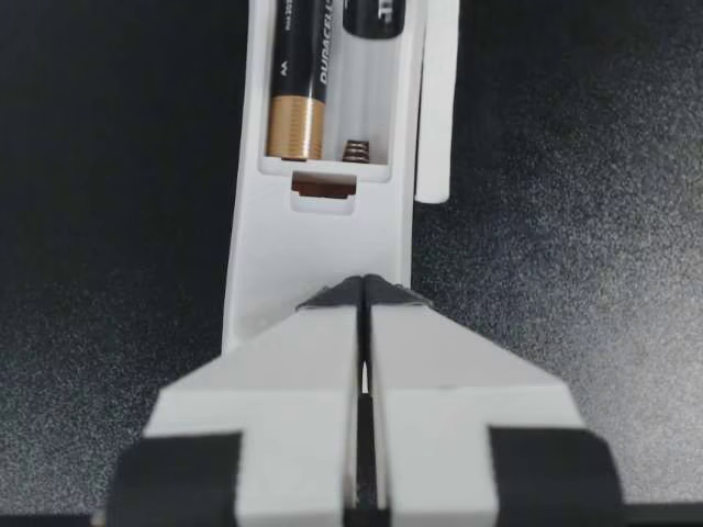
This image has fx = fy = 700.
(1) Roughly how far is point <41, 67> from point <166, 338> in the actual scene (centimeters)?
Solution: Just about 7.7 cm.
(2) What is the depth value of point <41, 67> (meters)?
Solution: Roughly 0.180 m from the viewpoint.
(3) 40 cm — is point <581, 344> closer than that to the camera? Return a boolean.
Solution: True
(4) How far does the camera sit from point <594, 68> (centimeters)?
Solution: Close to 18.0 cm.
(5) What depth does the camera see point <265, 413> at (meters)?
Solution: 0.063 m from the camera.
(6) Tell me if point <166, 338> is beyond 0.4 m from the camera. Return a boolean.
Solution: False
